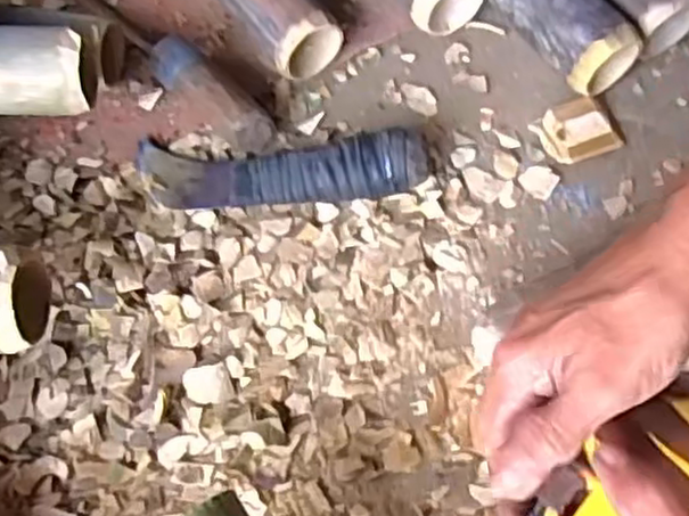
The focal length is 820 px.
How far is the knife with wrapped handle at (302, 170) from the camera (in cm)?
57.9
